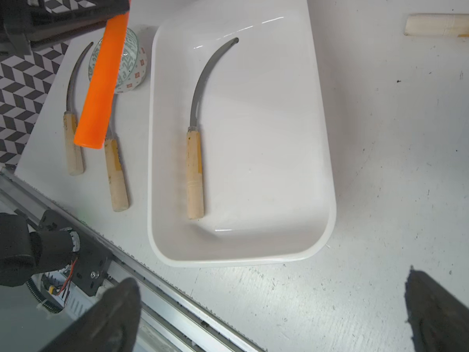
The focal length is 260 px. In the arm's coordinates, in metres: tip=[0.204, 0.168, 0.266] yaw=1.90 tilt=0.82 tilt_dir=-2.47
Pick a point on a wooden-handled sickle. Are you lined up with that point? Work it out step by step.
Wooden-handled sickle: at (195, 170)
Where the gripper would land if lowered vertically: (318, 249)
Gap right in the image ~ -0.178 m
Gap up in the image ~ 0.092 m
Image right, in the arm's axes = (cos(yaw), sin(yaw)) = (cos(1.90), sin(1.90)) = (-0.323, 0.946)
Image up, in the arm's axes = (-sin(yaw), cos(yaw)) = (-0.946, -0.323)
Move = gap right * image right + gap up * image up = -0.178 * (-0.323, 0.946) + 0.092 * (-0.946, -0.323) = (-0.030, -0.198) m
Target = tip + move = (0.204, 0.168) + (-0.030, -0.198) = (0.174, -0.030) m
Length of the move = sqrt((-0.030)**2 + (-0.198)**2) = 0.200 m
Lined up (within 0.02 m)? 0.200 >= 0.02, so no
